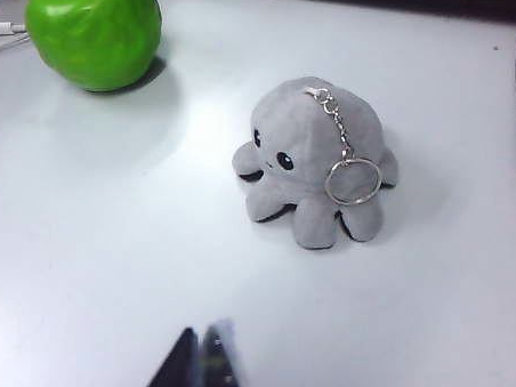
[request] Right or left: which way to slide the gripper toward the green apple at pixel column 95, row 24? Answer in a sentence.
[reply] Measured against the claw, the green apple at pixel column 95, row 24 lies left.
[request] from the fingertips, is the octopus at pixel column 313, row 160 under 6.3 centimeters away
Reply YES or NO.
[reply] NO.
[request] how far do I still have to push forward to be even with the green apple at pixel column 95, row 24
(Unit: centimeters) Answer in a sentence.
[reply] Measured along the approach axis, the fingertips are short of the green apple at pixel column 95, row 24 by 22.3 centimeters.
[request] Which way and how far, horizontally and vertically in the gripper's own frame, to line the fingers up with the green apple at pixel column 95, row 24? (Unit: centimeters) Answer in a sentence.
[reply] The in-plane displacement from the gripper axis to the green apple at pixel column 95, row 24 amounts to 8.3 centimeters to the left and 2.2 centimeters down.
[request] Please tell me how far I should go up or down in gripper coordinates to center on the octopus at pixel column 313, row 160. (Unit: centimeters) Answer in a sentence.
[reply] The up/down offset of the octopus at pixel column 313, row 160 from the tool axis, in the gripper's frame, is 4.7 centimeters down.
